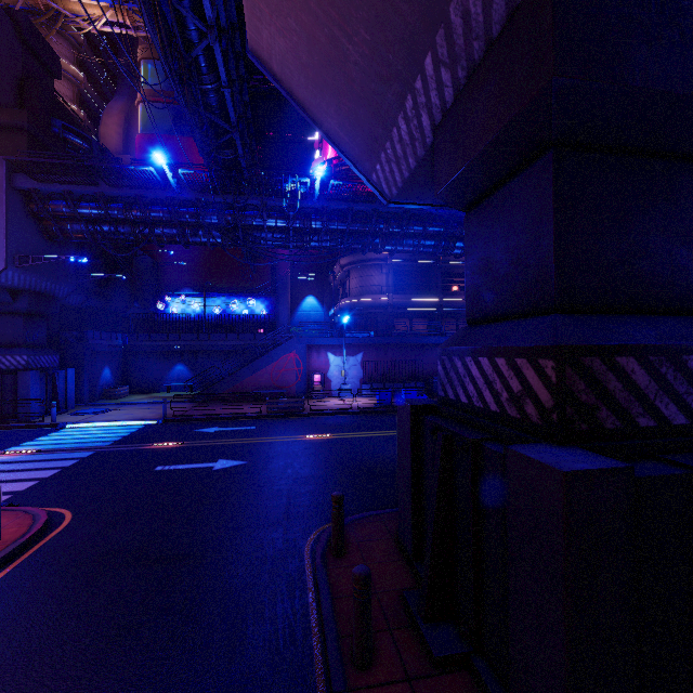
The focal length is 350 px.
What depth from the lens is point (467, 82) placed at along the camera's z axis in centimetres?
493

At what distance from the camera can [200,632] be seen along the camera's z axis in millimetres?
4719

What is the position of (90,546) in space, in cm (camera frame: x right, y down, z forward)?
(-508, 396, 687)

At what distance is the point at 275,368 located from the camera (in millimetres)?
26125

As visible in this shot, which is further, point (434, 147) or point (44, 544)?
point (44, 544)

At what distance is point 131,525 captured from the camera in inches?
302

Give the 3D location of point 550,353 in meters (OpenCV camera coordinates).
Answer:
(2.02, 0.07, 3.43)

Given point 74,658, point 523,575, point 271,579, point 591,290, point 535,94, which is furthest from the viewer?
point 271,579

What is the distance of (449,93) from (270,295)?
3495cm

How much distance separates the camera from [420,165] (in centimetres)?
710

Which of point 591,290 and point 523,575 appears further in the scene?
point 591,290

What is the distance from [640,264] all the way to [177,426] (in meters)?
19.2

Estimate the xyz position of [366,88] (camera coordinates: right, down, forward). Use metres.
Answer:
(0.37, -4.81, 6.45)

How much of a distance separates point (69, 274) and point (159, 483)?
19.0 m

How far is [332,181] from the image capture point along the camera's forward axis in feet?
59.0

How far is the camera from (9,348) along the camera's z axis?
766 inches

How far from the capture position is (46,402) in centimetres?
2028

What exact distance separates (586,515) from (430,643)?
2.81 metres

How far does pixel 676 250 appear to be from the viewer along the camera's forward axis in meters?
4.19

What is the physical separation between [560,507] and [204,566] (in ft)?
20.0

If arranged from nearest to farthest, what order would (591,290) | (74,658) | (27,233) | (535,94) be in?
(535,94), (591,290), (74,658), (27,233)

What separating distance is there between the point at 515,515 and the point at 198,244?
22.8 m

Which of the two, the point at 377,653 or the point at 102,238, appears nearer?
the point at 377,653
